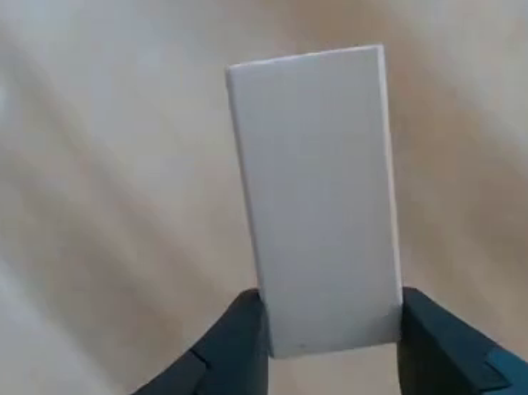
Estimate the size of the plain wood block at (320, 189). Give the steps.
Actual size ≈ 6.0 cm
Edge pixels: (303, 56), (342, 348)
Size in pixels = √((342 − 303)² + (348 − 56)²) = 295 px
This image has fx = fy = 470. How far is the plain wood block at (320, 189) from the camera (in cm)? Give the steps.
Distance from the camera = focal length × actual size / size in pixels = 470 × 6.0 / 295 = 9.6 cm
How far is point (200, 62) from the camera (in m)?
0.163
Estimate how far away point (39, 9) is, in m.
0.163
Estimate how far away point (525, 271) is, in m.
0.166
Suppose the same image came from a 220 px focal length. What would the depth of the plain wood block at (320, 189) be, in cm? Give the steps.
Distance from the camera = focal length × actual size / size in pixels = 220 × 6.0 / 295 = 4.5 cm
